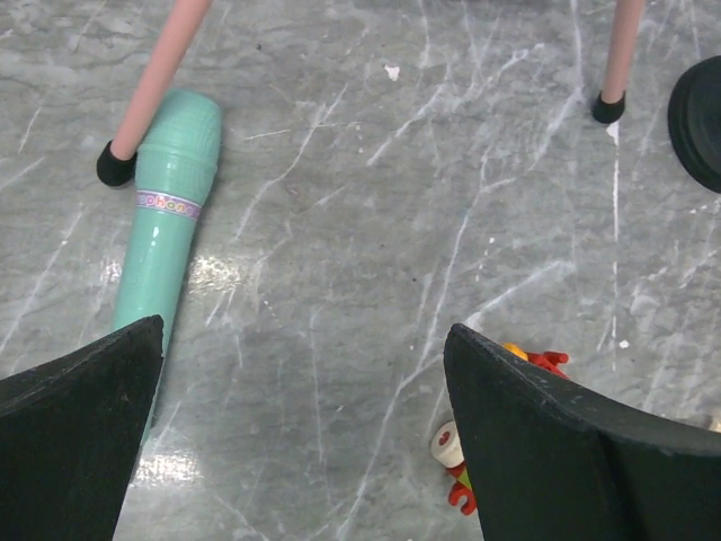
Operator: How big is the sideways gap from the hand to the mint green microphone, and which way? Answer in cm.
Robot: Left by 7.4 cm
Operator: Is the mint green microphone still farther away than 22 cm along the line the tool tip is pointing?
Robot: No
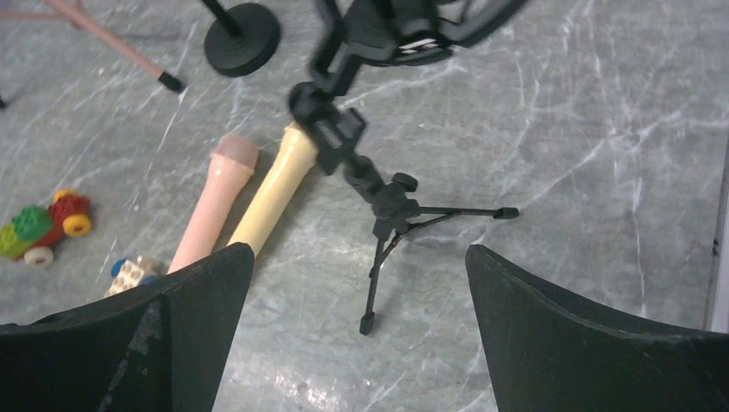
Operator: How big is the sideways gap from the hand to the pale tan-yellow microphone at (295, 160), and which way? Answer in cm.
Robot: Left by 7.3 cm
Operator: Is the pale tan-yellow microphone still farther away than 50 cm along the line the tool tip is pointing?
Robot: No
